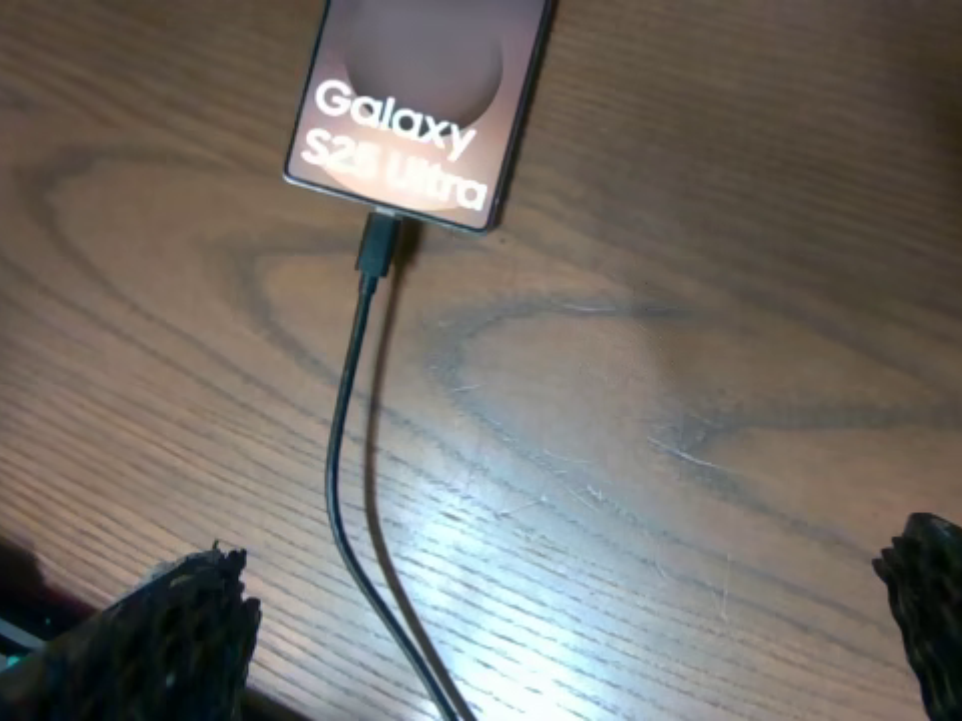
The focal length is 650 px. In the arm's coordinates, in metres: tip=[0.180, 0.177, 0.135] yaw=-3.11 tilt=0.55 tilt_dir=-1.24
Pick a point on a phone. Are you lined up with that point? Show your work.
Phone: pixel (423, 63)
Going straight down, the gripper lands at: (618, 489)
Gap right in the image: about -0.073 m
Gap up in the image: about 0.163 m
Image right, in the arm's axes = (cos(yaw), sin(yaw)) = (cos(-3.11), sin(-3.11)) = (-1.000, -0.032)
Image up, in the arm's axes = (-sin(yaw), cos(yaw)) = (0.032, -1.000)
Move = gap right * image right + gap up * image up = -0.073 * (-1.000, -0.032) + 0.163 * (0.032, -1.000) = (0.078, -0.161) m
New position = tip + move = (0.180, 0.177) + (0.078, -0.161) = (0.258, 0.016) m
Distance to move = sqrt(0.078^2 + (-0.161)^2) = 0.179 m
Lined up (within 0.02 m)? 0.179 >= 0.02, so no
